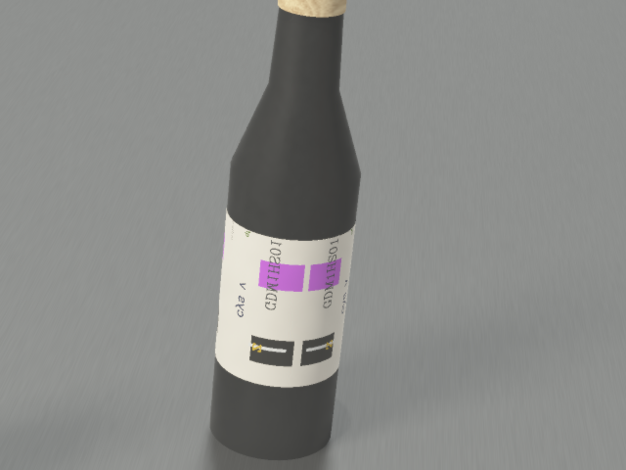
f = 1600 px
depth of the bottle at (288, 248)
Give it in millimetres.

717 mm.

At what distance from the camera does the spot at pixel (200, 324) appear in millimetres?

882 mm.

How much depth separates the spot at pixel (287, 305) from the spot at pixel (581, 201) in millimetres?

372 mm.

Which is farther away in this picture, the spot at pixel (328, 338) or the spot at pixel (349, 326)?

The spot at pixel (349, 326).

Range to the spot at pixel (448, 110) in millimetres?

1248 mm.

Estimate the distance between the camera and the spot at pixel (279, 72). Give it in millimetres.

704 mm.

